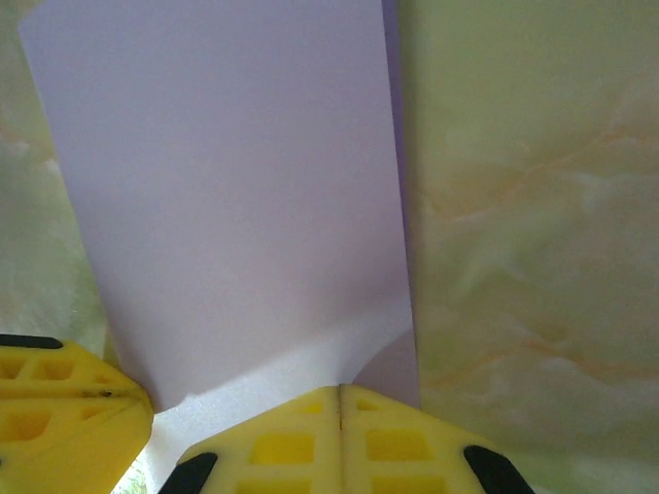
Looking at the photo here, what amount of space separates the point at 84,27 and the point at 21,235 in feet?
0.268

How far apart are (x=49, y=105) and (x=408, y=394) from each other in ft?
0.421

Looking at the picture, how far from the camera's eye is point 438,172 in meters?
0.072

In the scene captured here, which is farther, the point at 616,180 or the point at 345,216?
the point at 345,216

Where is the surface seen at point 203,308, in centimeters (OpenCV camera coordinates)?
(-3.5, 1.6, 10.8)

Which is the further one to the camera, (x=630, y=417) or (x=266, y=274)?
(x=266, y=274)

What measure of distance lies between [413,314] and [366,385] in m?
0.022

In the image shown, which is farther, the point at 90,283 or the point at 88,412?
the point at 90,283

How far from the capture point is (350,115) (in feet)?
0.251

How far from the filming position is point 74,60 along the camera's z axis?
108 mm

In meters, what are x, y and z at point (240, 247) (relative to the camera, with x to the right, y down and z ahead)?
(-0.022, 0.000, 0.097)

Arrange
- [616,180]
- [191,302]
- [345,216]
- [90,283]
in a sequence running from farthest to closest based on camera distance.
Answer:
[90,283], [191,302], [345,216], [616,180]

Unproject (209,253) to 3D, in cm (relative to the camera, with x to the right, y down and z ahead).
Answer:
(-3.1, 0.2, 10.2)

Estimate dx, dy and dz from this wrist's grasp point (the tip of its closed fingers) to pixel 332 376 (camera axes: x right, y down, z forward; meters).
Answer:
(-0.002, -0.006, 0.001)

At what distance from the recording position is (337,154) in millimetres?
80

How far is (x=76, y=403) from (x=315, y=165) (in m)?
0.095

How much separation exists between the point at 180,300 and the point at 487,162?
0.087m

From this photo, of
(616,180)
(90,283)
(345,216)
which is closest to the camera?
(616,180)

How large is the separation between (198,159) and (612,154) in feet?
0.274

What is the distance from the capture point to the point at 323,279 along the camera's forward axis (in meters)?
0.089

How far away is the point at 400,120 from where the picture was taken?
0.073m

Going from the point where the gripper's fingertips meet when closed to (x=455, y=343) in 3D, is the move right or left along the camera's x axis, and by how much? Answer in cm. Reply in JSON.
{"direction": "right", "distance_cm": 2.2}

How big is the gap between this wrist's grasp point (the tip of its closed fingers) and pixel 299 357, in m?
0.015

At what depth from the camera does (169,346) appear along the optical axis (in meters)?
0.119

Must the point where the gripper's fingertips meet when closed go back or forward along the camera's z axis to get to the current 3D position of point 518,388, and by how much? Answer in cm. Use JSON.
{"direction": "back", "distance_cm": 1.8}

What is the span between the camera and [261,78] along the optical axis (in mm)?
83

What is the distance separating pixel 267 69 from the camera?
0.082 m
